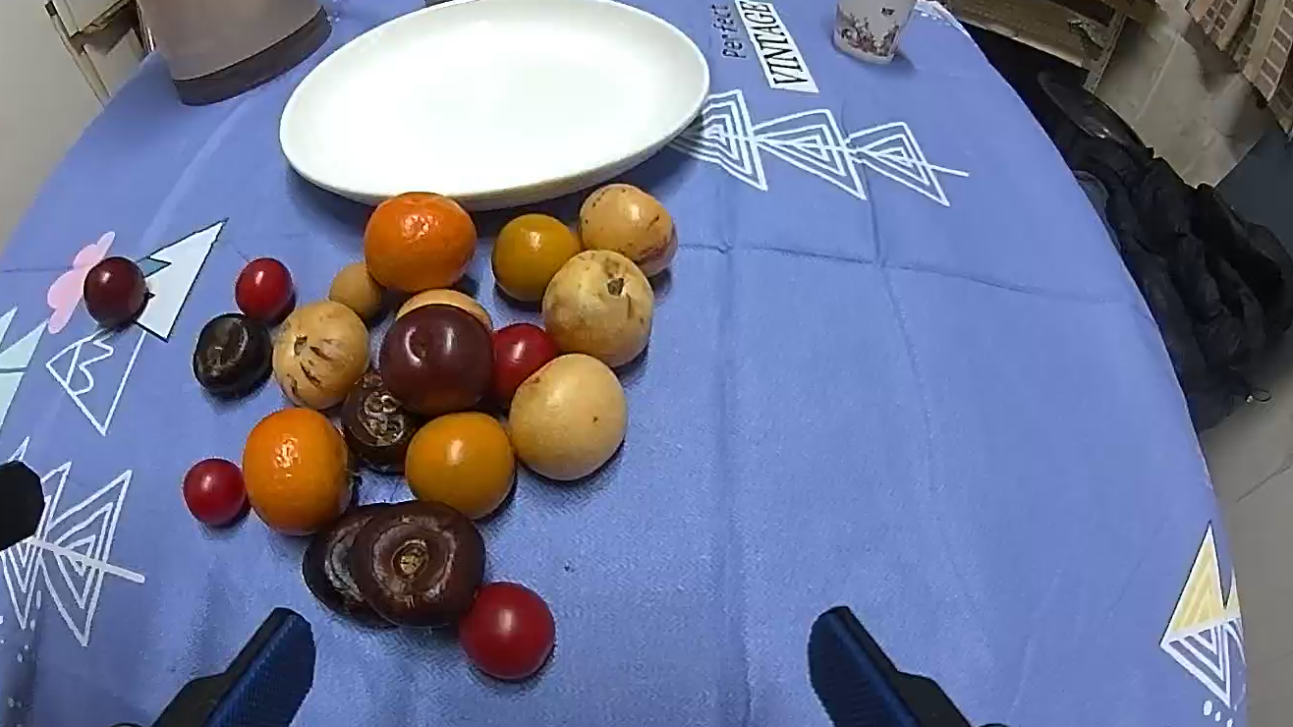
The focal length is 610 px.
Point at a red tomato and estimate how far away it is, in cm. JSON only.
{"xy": [508, 631], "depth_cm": 18.1}
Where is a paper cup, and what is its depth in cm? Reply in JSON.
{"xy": [876, 4], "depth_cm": 31.8}
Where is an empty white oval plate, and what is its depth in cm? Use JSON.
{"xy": [501, 95], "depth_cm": 34.0}
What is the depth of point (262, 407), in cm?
25.3
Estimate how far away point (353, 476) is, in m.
0.217
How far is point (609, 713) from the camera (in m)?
0.190
